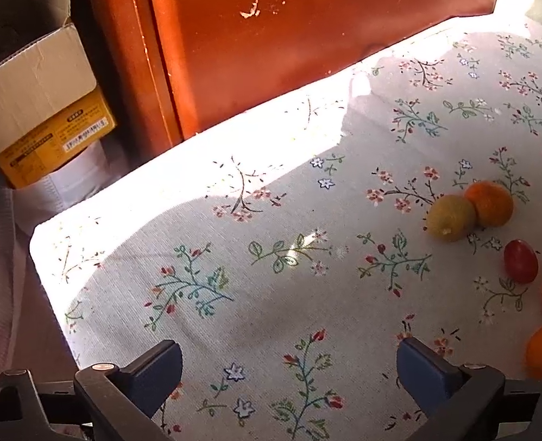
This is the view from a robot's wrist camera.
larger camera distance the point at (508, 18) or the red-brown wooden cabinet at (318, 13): the point at (508, 18)
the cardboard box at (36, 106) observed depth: 309 millimeters
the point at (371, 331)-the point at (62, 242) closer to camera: the point at (371, 331)
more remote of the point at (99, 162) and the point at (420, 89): the point at (99, 162)
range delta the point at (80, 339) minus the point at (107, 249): -33 millimeters
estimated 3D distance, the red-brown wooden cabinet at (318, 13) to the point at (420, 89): 106 millimeters
